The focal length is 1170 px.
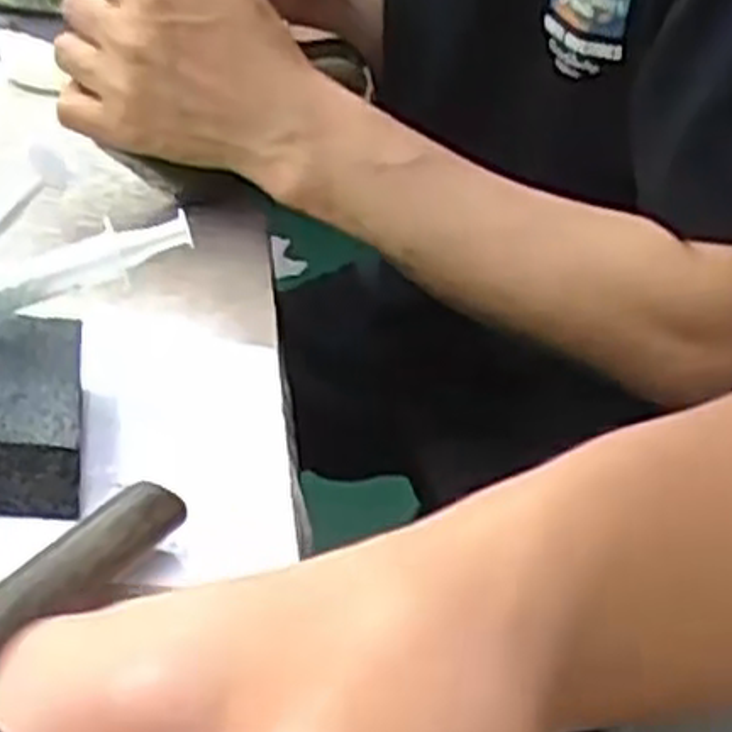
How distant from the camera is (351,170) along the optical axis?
0.578 metres

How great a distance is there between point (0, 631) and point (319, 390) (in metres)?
0.747

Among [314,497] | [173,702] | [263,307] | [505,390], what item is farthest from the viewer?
[314,497]

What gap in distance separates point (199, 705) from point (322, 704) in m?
0.020

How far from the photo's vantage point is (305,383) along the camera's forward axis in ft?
3.531

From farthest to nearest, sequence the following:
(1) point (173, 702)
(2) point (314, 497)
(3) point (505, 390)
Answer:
(2) point (314, 497), (3) point (505, 390), (1) point (173, 702)

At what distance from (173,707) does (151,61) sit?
0.435 metres

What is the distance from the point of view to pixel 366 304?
0.887 meters

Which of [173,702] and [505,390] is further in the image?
[505,390]

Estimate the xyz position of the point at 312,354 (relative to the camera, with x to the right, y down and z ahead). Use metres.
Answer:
(-0.049, -0.008, 1.056)

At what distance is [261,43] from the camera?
22.35 inches

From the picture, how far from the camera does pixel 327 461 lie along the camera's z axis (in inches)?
42.05

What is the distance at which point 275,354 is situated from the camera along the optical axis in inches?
20.75

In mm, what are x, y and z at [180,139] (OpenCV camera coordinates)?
(-91, -109, 586)

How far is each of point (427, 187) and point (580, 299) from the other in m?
0.093

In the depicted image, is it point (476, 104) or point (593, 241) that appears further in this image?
point (476, 104)

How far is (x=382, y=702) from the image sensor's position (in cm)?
18.0

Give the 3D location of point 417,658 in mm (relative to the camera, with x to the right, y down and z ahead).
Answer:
(9, 48, 188)

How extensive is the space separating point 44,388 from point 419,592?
0.248m

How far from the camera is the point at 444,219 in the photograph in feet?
1.898

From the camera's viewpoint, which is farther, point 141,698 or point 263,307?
point 263,307

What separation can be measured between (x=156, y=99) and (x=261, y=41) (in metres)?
0.056

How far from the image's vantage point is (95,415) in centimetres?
45.9
